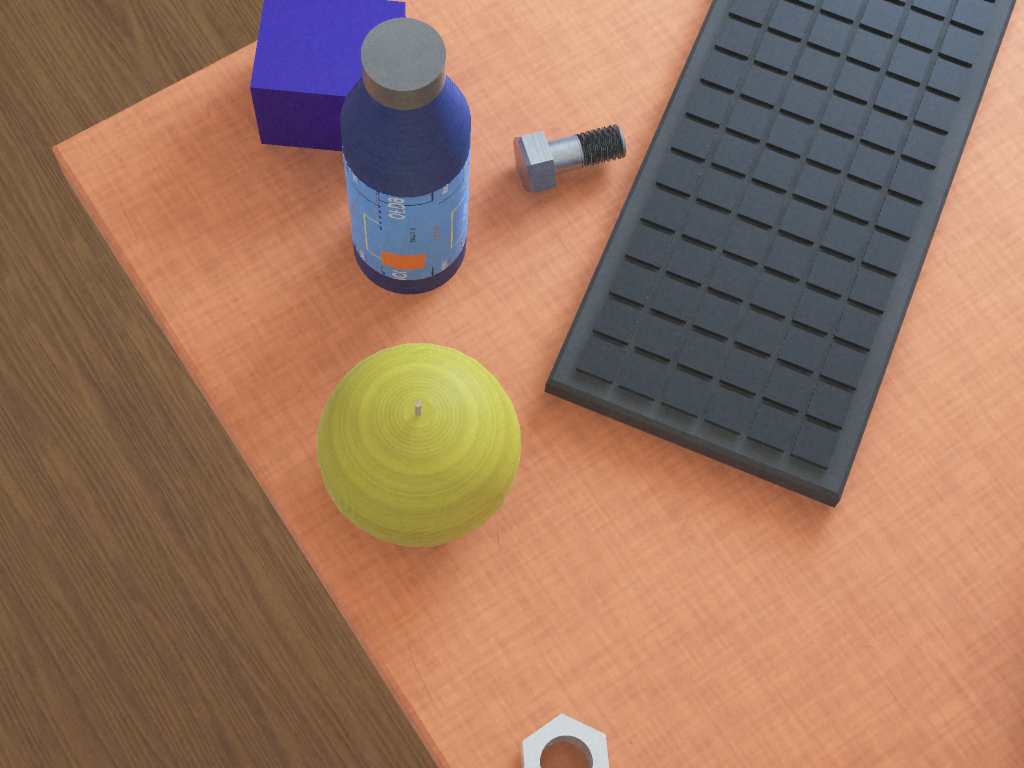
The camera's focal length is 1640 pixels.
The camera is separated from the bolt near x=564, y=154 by 71.4 cm.
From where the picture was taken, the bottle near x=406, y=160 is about 60.4 cm away.
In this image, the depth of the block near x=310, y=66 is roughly 69.2 cm.
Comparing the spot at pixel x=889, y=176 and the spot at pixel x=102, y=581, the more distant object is the spot at pixel x=102, y=581.
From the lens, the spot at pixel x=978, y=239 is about 73.0 cm away.
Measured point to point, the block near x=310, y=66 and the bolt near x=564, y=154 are 11.5 cm apart.
